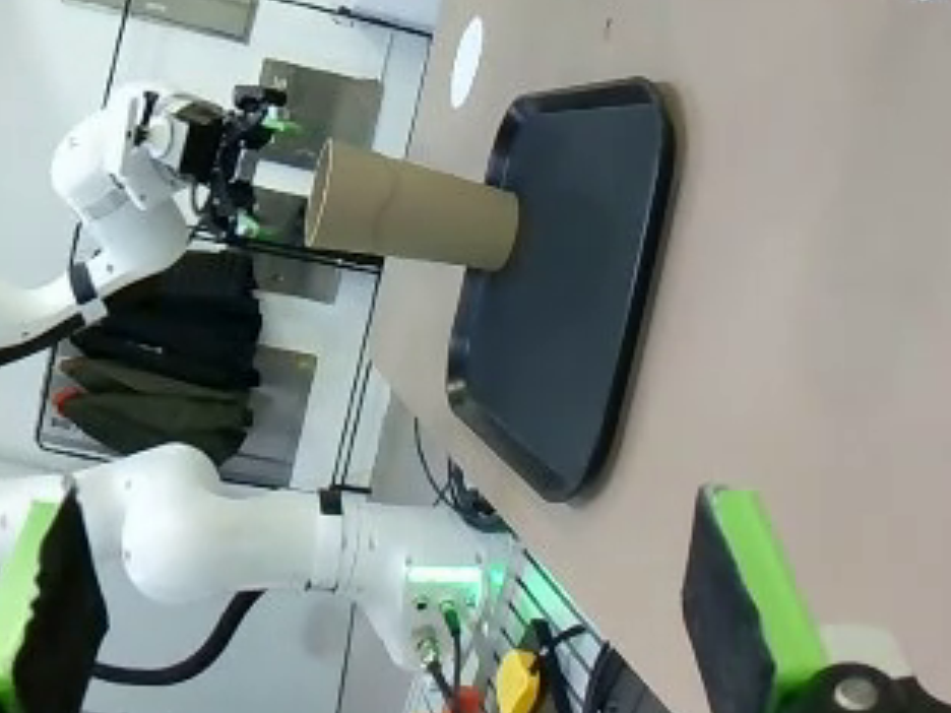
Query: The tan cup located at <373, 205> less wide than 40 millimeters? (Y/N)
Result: N
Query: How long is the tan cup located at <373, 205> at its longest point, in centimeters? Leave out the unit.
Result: 16.4
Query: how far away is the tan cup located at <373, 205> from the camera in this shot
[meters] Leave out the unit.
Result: 0.830
